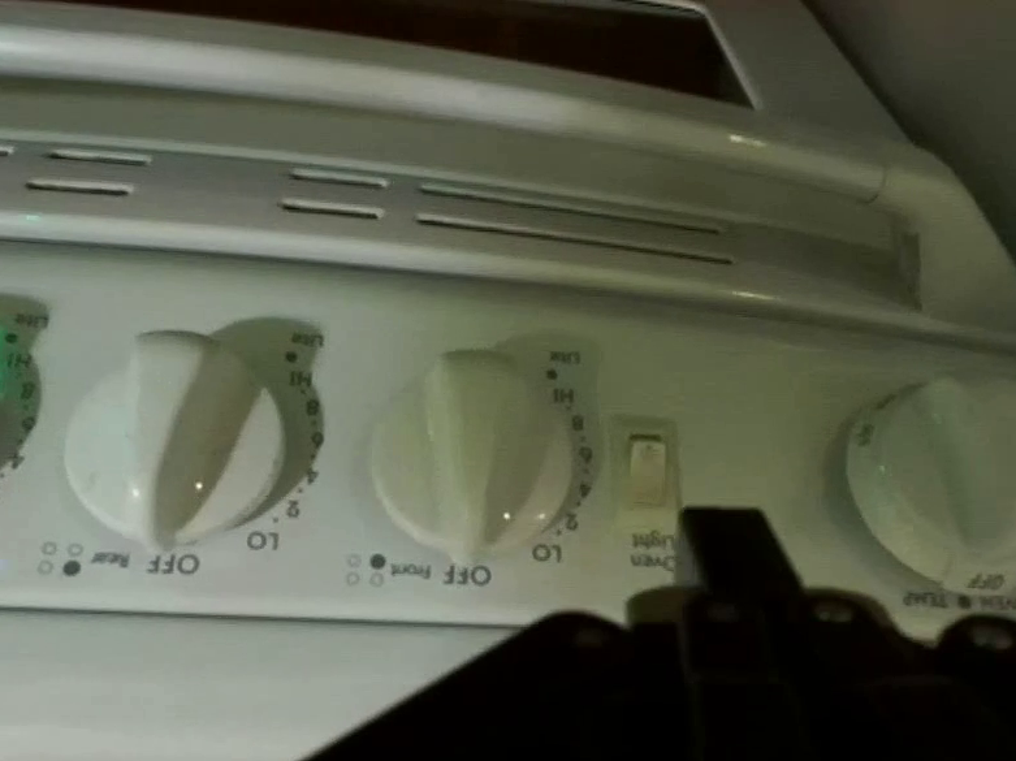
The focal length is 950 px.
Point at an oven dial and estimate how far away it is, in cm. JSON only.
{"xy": [955, 479], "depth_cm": 24.3}
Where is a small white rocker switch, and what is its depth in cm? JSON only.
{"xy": [647, 471], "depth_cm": 25.5}
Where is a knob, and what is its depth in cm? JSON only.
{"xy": [471, 454], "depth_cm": 22.3}
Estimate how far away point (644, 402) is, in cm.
26.5
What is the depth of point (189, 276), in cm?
26.1
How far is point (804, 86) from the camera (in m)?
0.48
